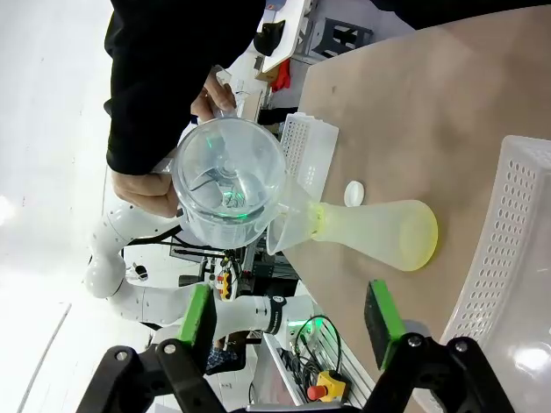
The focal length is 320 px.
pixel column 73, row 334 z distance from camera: 2749 millimetres.
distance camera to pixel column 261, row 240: 2092 millimetres.
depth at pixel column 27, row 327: 2525 millimetres.
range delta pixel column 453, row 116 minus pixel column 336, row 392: -307 millimetres.
